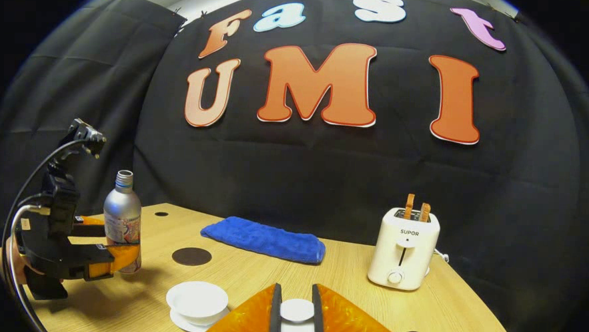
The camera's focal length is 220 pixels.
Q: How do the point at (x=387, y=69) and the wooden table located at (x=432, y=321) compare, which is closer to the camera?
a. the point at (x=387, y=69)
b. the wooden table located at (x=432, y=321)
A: b.
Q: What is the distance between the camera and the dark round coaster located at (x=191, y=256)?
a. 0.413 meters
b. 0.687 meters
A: a.
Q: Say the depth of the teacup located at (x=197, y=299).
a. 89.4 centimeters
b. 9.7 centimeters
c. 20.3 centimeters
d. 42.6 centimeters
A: c.
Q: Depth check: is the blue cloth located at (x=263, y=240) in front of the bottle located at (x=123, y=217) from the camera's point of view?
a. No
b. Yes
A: a.
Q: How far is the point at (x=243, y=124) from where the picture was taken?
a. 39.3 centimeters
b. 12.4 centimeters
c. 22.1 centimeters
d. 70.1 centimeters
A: d.
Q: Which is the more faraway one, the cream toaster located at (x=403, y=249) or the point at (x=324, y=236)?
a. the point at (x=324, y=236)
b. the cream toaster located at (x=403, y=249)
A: a.
